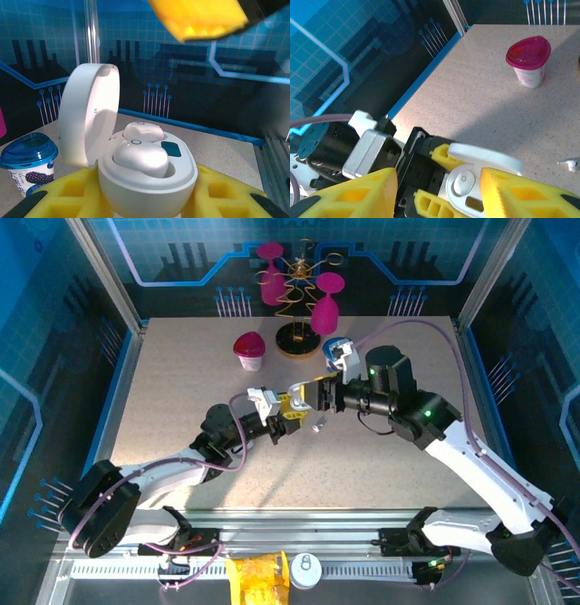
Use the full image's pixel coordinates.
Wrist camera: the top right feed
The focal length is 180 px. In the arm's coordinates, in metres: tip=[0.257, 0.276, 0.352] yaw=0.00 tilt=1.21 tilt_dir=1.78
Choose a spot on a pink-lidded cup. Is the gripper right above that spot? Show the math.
Pink-lidded cup: pixel (528, 61)
Where the gripper would land: (482, 204)
Error right in the image ~ 0.114 m
Error up in the image ~ 0.314 m
Image right, in the arm's axes = (cos(yaw), sin(yaw)) = (cos(0.00), sin(0.00)) = (1.000, 0.000)
Image up, in the arm's axes = (-sin(yaw), cos(yaw)) = (0.000, 1.000)
Move = error right * image right + error up * image up = 0.114 * (1.000, 0.000) + 0.314 * (0.000, 1.000) = (0.114, 0.314) m
Target = tip + move = (0.257, 0.276) + (0.114, 0.314) = (0.371, 0.590) m
Distance to move = sqrt(0.114**2 + 0.314**2) = 0.334 m
Lined up (within 0.02 m)? 0.334 >= 0.02, so no
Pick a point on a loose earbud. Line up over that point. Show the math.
Loose earbud: pixel (569, 164)
Where the gripper would land: (482, 204)
Error right in the image ~ 0.109 m
Error up in the image ~ 0.106 m
Image right, in the arm's axes = (cos(yaw), sin(yaw)) = (cos(0.00), sin(0.00)) = (1.000, 0.000)
Image up, in the arm's axes = (-sin(yaw), cos(yaw)) = (0.000, 1.000)
Move = error right * image right + error up * image up = 0.109 * (1.000, 0.000) + 0.106 * (0.000, 1.000) = (0.109, 0.106) m
Target = tip + move = (0.257, 0.276) + (0.109, 0.106) = (0.366, 0.382) m
Distance to move = sqrt(0.109**2 + 0.106**2) = 0.152 m
Lined up before moving (within 0.02 m)? 0.152 >= 0.02, so no
